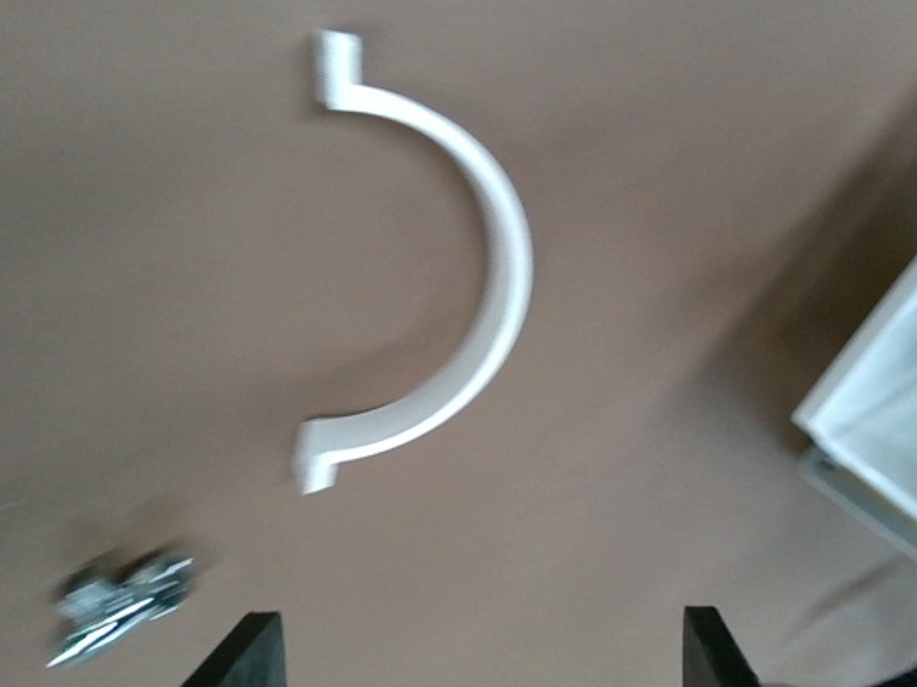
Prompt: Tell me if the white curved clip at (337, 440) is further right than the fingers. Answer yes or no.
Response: No

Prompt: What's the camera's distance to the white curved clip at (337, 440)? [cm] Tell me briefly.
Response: It's 31.2 centimetres away.

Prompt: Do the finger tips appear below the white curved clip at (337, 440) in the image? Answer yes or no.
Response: Yes.

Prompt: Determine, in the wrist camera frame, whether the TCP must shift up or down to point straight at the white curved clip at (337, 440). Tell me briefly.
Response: Up, as the camera sees it.

